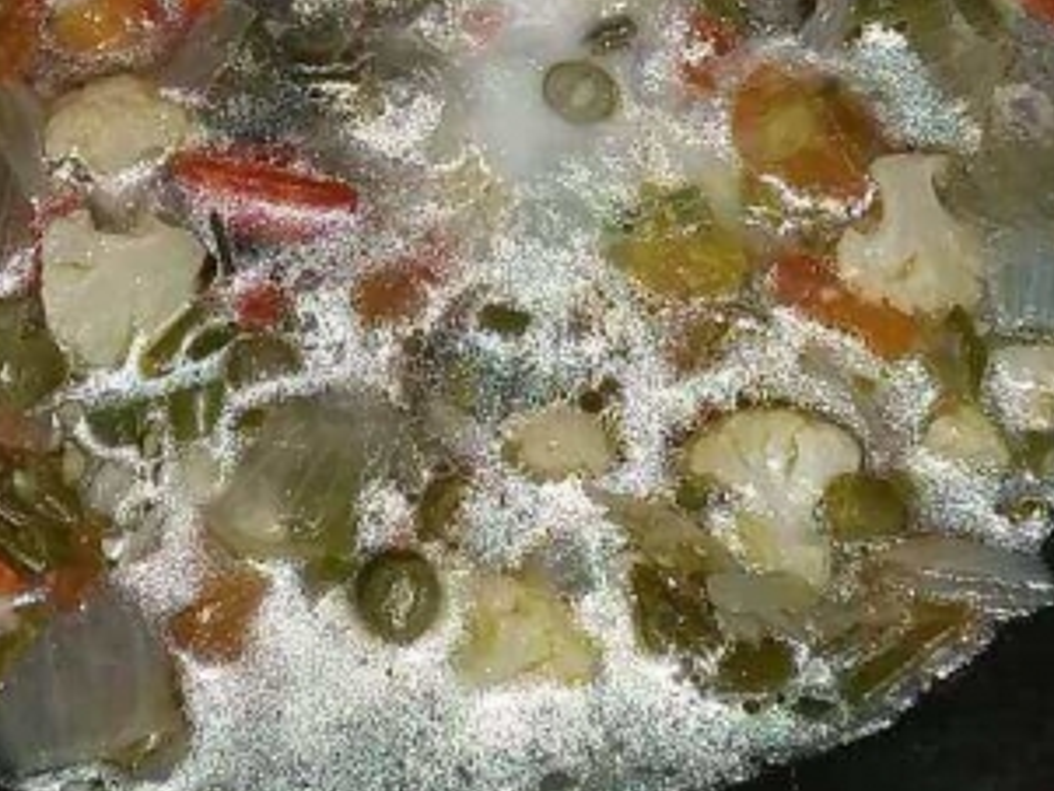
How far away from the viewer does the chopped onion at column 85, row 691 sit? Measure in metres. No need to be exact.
0.33 m
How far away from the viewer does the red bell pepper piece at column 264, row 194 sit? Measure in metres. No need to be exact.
0.36 m
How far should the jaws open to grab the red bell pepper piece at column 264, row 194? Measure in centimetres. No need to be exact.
1 cm
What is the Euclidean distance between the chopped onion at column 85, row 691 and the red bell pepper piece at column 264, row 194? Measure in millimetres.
64 mm
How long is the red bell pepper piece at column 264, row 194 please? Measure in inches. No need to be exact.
1 in
